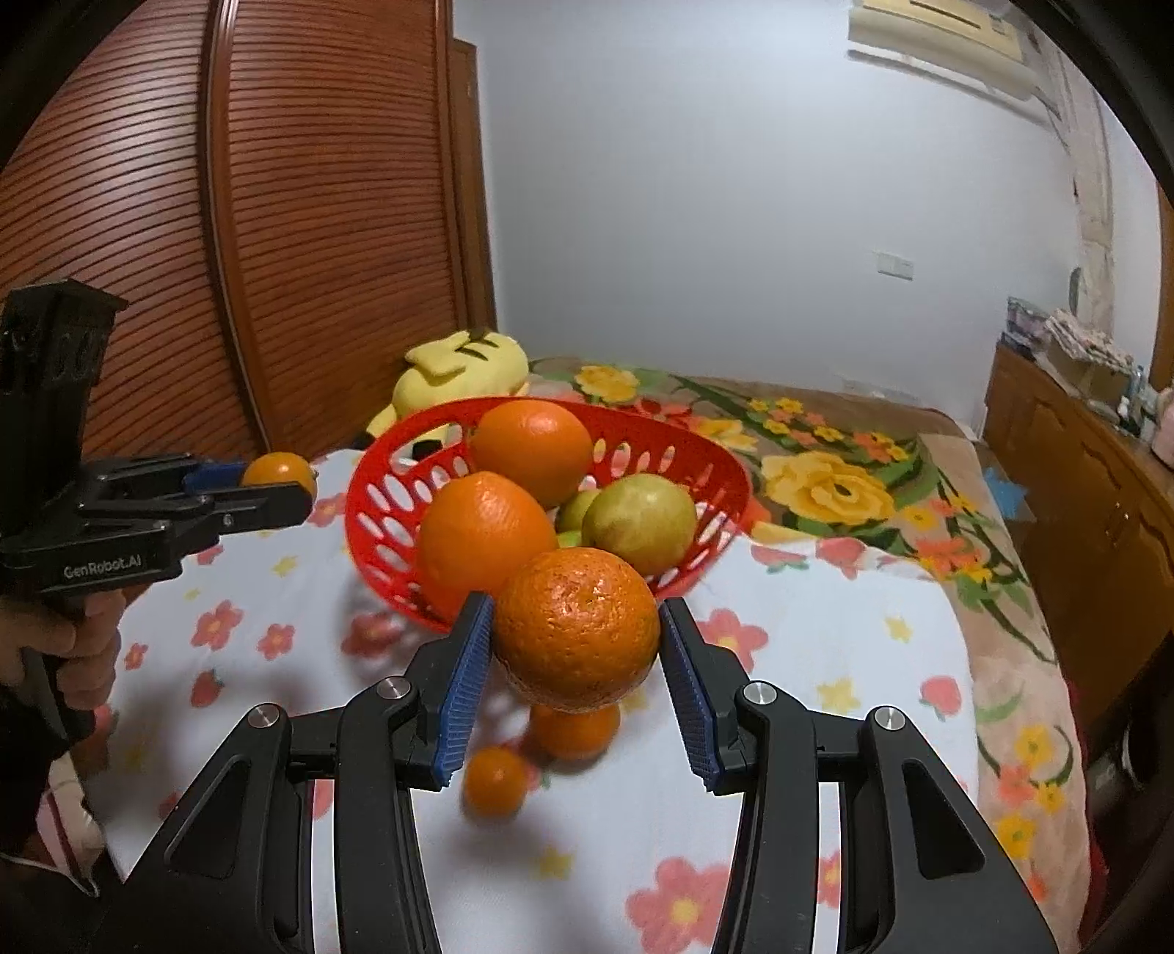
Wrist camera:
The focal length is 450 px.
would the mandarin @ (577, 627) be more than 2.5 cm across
yes
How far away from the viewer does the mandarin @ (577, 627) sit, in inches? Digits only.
3.9
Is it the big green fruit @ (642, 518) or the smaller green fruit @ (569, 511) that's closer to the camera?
big green fruit
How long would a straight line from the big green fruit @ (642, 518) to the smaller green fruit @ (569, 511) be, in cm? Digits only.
8.7
